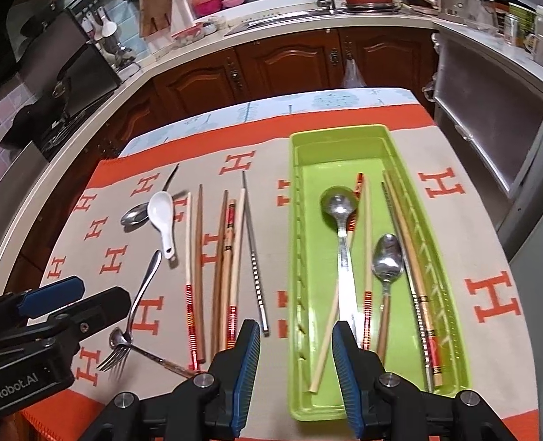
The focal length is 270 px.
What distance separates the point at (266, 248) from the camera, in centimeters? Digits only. 27.5
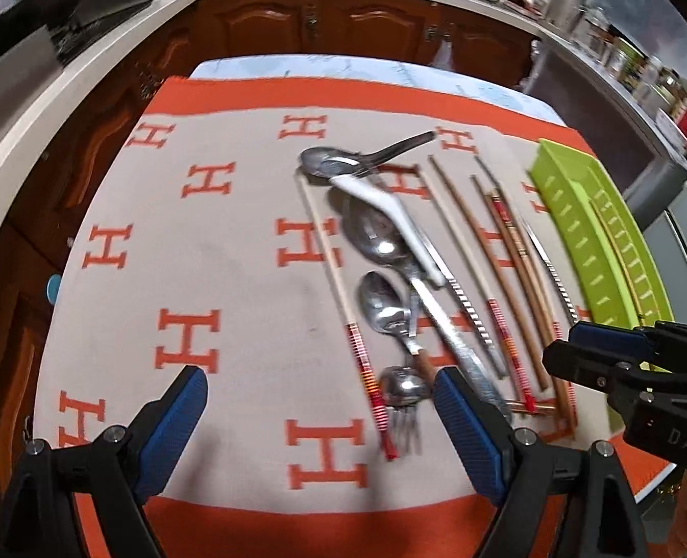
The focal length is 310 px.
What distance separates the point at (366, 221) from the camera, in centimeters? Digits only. 23.1
